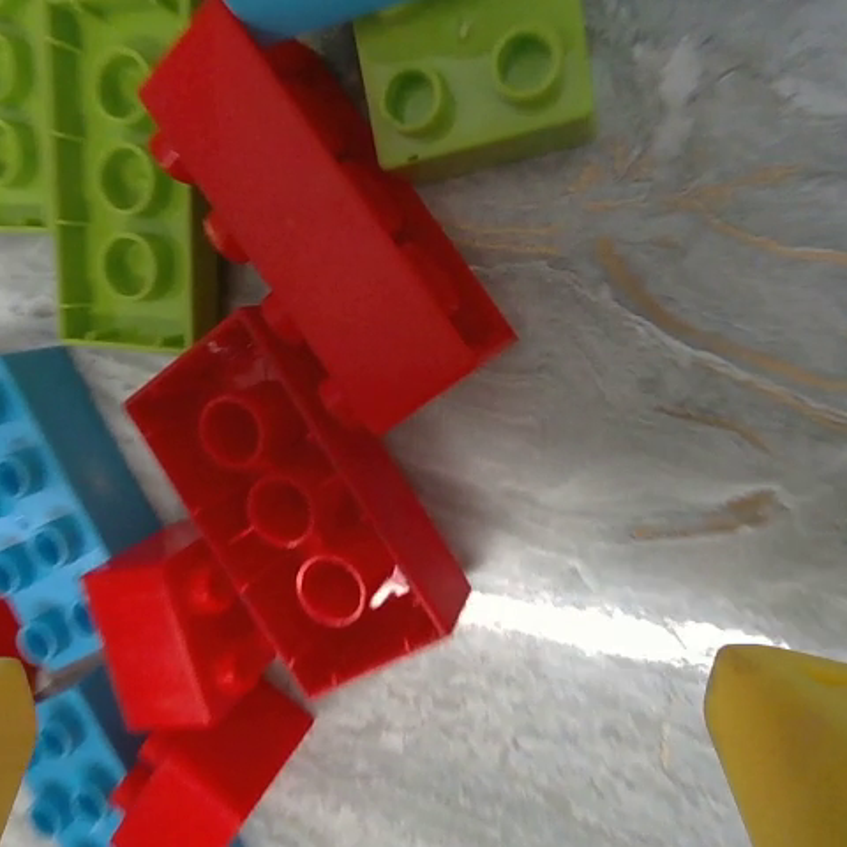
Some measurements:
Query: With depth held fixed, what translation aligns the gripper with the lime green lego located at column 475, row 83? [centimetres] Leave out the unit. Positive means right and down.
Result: (1, -7)
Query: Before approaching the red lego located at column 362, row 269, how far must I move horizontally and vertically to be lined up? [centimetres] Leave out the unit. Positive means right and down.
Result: (0, -5)
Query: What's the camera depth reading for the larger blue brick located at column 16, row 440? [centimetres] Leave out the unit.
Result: 14
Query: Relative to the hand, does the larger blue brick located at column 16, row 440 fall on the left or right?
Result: left
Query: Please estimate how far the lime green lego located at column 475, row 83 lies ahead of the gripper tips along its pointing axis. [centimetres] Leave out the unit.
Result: 4
